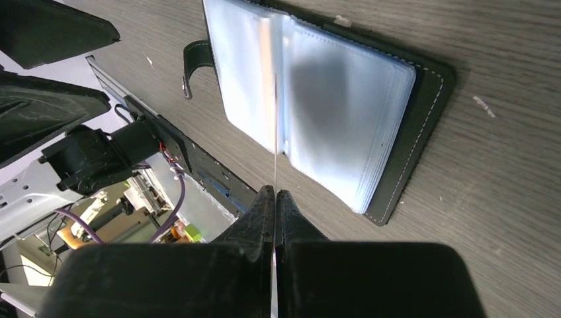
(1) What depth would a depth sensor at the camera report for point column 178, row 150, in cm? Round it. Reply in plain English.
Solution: In camera coordinates, point column 178, row 150 has a depth of 43 cm.
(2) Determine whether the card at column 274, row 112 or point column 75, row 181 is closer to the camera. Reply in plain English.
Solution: In the depth comparison of the card at column 274, row 112 and point column 75, row 181, the closer one is the card at column 274, row 112.
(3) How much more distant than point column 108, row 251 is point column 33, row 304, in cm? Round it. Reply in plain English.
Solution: Relative to the camera, point column 33, row 304 is deeper than point column 108, row 251 by 58 cm.
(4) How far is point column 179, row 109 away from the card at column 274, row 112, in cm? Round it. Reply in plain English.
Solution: In the real scene, point column 179, row 109 and the card at column 274, row 112 are separated by 21 cm, point to point.
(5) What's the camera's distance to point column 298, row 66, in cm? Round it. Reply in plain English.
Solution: Point column 298, row 66 lies at roughly 15 cm from the camera.
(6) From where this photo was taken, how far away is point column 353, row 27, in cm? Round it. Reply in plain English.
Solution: The z-distance from the camera to point column 353, row 27 is 12 cm.
